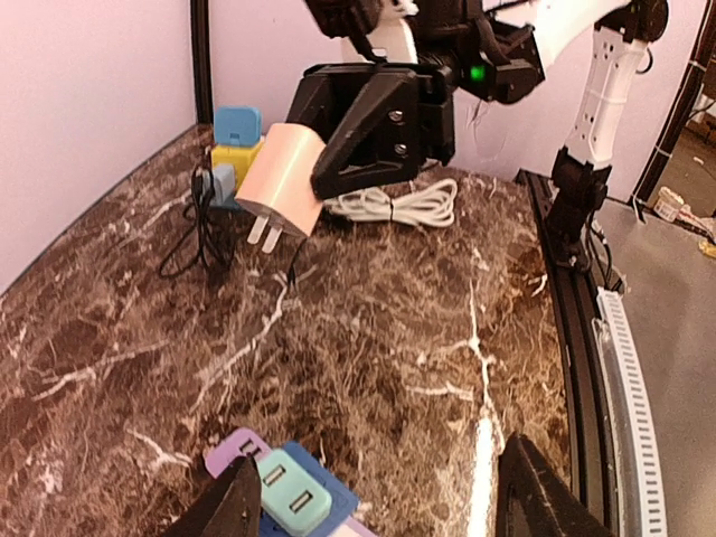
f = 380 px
The teal plug @ (286, 490) is positioned to the gripper's left.
The pink plug @ (280, 179) is positioned to the gripper's left.
The estimated depth of the pink plug @ (280, 179) from the camera is 0.162 metres.
